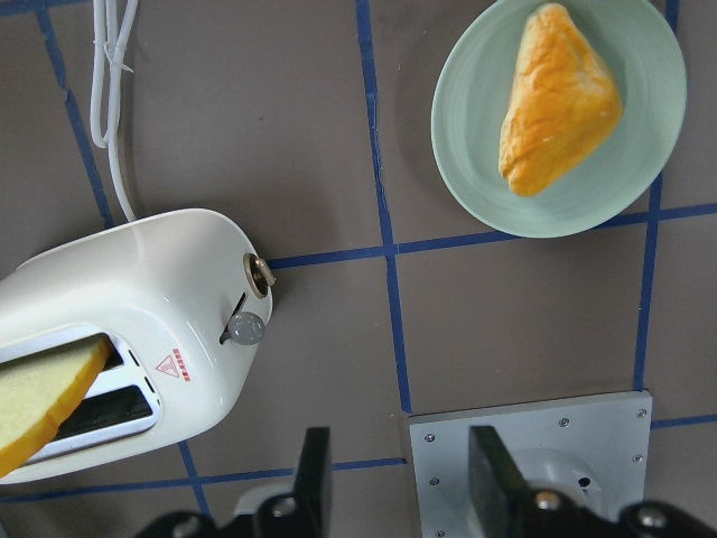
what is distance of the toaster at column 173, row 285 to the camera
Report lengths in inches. Roughly 13.1 in
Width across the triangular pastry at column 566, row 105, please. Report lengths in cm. Roughly 8.1 cm
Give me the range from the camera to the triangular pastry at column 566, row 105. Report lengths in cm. Roughly 37.4 cm
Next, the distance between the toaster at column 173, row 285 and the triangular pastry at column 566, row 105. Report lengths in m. Roughly 0.301 m
